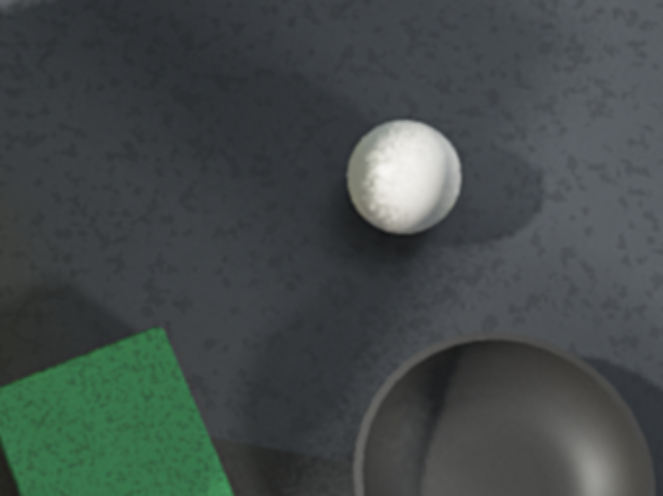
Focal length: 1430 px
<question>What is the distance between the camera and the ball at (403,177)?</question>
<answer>20.7 inches.</answer>
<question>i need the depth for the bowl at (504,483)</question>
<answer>20.8 inches.</answer>
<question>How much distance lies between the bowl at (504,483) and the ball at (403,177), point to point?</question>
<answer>4.6 inches.</answer>
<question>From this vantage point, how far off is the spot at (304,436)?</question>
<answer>20.8 inches.</answer>
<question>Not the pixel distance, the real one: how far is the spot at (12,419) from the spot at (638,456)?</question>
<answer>8.7 inches.</answer>
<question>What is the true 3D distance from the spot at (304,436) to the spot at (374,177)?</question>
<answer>3.9 inches.</answer>
